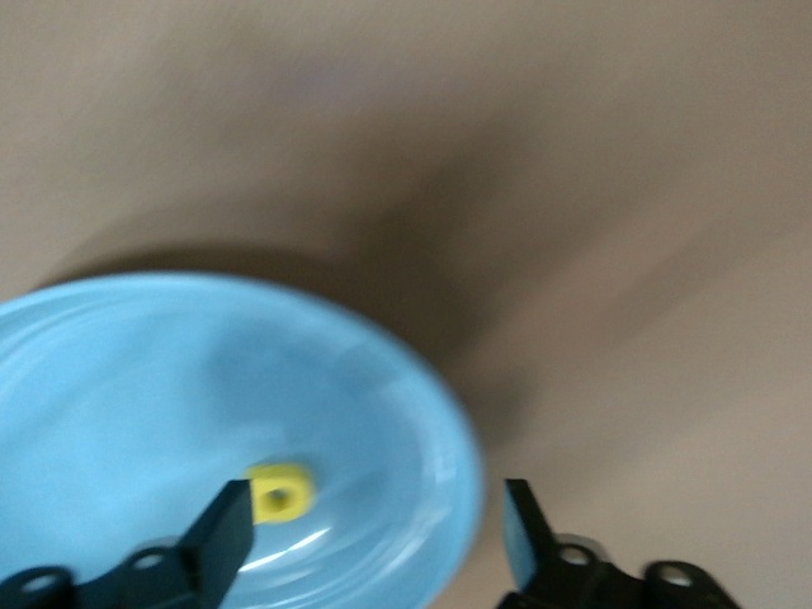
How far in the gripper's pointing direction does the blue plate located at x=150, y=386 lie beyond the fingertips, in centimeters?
0.8 centimeters
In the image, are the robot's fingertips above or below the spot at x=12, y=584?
above
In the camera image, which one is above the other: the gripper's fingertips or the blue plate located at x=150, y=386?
the blue plate located at x=150, y=386
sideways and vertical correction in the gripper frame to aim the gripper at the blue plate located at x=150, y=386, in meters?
0.080 meters to the left / 0.035 meters up
